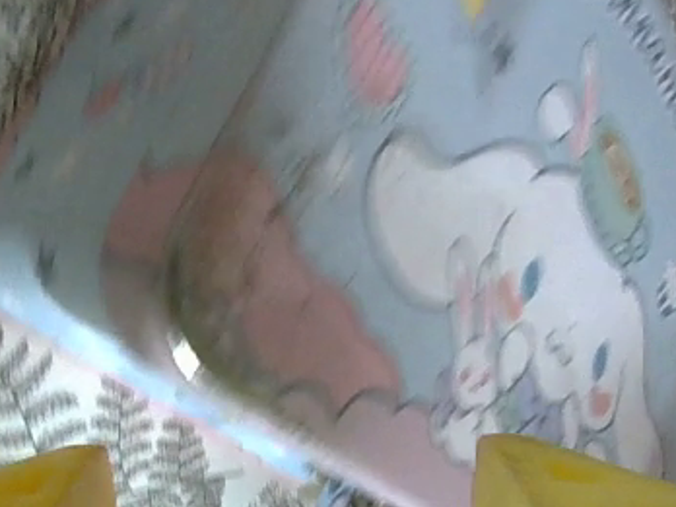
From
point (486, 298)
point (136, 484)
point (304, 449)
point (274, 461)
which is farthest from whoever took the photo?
point (274, 461)

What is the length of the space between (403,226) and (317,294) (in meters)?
0.019

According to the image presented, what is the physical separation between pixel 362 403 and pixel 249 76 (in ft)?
0.156

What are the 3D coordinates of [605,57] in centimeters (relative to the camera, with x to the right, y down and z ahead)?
(5.4, -4.0, 15.5)

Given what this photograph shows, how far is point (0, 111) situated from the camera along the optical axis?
13.8 centimetres

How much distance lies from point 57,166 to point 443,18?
66mm

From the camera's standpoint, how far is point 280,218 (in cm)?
9.5

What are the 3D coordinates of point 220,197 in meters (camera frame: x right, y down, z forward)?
(-0.014, -0.007, 0.089)

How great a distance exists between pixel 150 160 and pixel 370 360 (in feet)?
0.136

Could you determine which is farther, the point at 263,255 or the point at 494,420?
the point at 494,420

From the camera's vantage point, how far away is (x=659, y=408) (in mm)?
187

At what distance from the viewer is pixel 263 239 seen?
0.306 ft

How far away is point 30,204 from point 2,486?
5.4 centimetres

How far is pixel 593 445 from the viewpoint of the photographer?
161 millimetres

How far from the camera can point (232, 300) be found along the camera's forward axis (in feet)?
0.297

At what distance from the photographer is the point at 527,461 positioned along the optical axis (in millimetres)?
85

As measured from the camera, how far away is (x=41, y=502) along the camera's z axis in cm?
7.5

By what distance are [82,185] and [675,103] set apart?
0.464 ft

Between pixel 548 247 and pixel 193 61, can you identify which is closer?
pixel 193 61

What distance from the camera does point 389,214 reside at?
11.0cm

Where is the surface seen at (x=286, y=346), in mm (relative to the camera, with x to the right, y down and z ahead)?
(-7, 12, 97)

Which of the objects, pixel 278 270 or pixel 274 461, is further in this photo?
pixel 274 461

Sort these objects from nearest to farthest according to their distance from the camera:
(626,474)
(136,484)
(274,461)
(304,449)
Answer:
(626,474)
(304,449)
(136,484)
(274,461)
